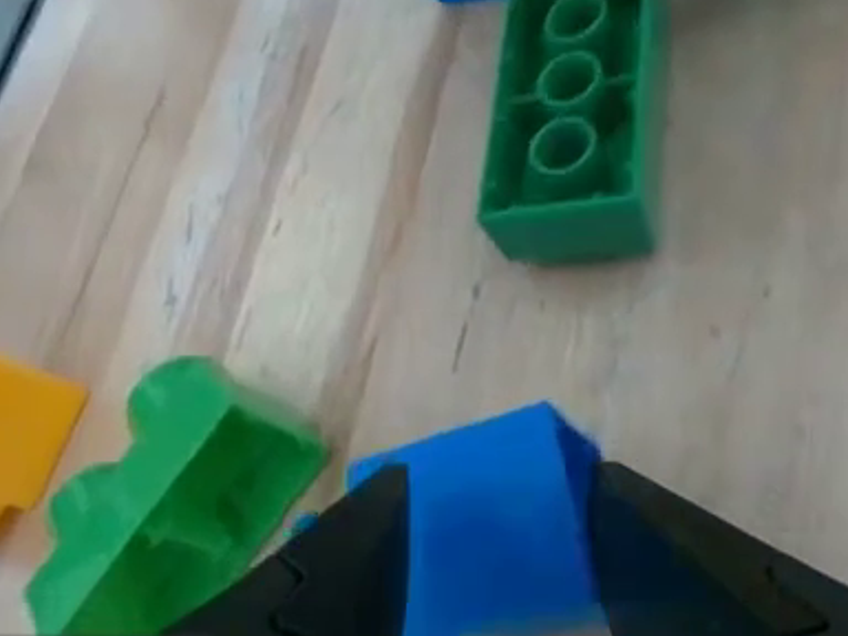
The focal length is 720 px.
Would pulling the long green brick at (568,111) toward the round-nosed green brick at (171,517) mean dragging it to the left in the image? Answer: yes
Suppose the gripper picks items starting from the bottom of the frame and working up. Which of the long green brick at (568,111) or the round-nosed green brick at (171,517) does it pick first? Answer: the round-nosed green brick
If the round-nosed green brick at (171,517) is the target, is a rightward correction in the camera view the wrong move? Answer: yes
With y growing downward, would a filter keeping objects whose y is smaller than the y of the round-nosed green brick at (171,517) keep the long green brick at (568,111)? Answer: yes
